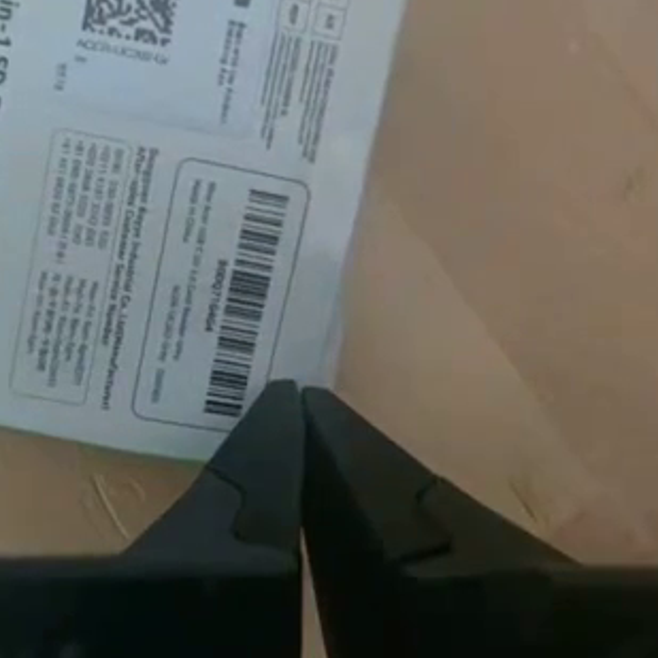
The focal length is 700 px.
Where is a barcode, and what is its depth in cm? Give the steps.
Location: (269, 205)
Endpoints: (220, 416), (270, 194)
Span in pixels = sqrt((270 - 220)**2 + (416 - 194)**2) = 228 px
True span ~ 3.3 cm
Depth = focal length * true span / span in pixels = 700 * 3.3 / 228 = 10.1 cm
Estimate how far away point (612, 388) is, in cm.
11.8
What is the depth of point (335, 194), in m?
0.101
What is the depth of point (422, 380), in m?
0.118
